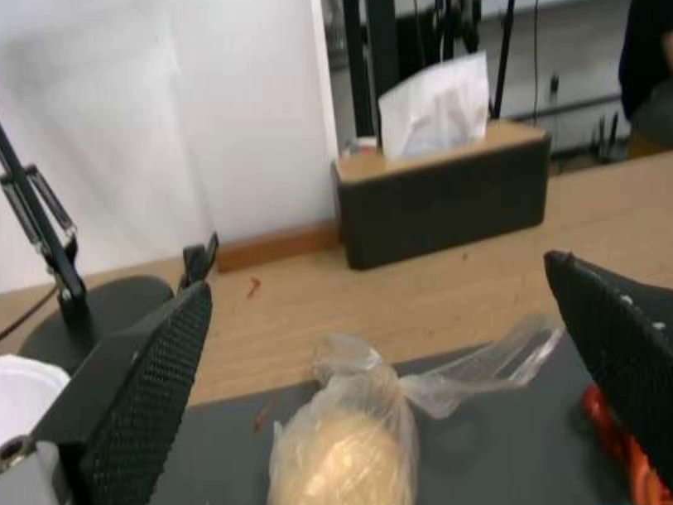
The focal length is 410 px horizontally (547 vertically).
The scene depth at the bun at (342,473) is 7.6 in.
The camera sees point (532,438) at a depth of 9.9 in.
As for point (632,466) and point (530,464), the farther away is point (530,464).
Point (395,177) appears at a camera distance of 15.4 in.
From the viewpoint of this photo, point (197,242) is 20.2 in away.
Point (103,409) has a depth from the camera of 3.0 in.
